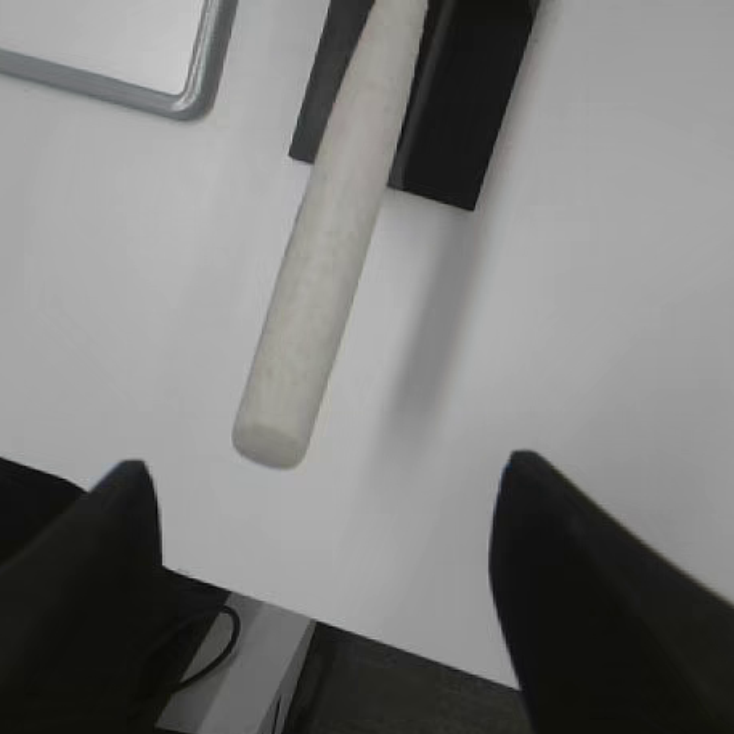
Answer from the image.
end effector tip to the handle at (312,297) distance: 7.0 centimetres
